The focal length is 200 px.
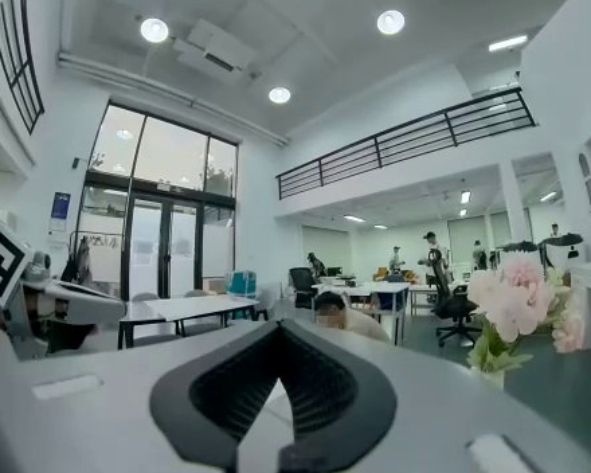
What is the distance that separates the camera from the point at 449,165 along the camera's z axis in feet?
9.012

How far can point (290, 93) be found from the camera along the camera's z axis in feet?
14.153

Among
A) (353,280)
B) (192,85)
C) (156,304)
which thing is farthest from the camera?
(192,85)

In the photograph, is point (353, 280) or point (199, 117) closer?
point (353, 280)

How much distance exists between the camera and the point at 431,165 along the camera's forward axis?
2.950 metres

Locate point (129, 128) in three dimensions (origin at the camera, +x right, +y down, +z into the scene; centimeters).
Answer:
(-353.6, -227.2, 318.9)

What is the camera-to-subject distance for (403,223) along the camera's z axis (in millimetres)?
5516

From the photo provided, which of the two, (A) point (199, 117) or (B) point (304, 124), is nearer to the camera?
(A) point (199, 117)

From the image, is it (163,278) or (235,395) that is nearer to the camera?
(235,395)

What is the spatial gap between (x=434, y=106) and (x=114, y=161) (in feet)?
20.483

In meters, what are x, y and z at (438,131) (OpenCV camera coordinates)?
(2.517, -1.776, 2.876)

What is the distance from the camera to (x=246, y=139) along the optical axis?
5.017 m

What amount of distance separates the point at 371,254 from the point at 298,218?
7.970 ft

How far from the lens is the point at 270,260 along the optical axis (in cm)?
529.9

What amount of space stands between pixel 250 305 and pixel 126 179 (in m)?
3.739

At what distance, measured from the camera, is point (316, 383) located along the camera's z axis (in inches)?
3.12

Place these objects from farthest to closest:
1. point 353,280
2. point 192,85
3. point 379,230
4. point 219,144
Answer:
point 379,230, point 219,144, point 192,85, point 353,280

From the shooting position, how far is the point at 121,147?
309.1 cm

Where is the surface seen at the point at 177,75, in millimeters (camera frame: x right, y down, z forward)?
(-2533, -3476, 3228)

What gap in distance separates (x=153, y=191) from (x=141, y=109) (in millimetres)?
1959

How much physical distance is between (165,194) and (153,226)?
75.1 centimetres

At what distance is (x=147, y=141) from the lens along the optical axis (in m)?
3.491

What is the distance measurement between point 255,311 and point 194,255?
9.918 ft
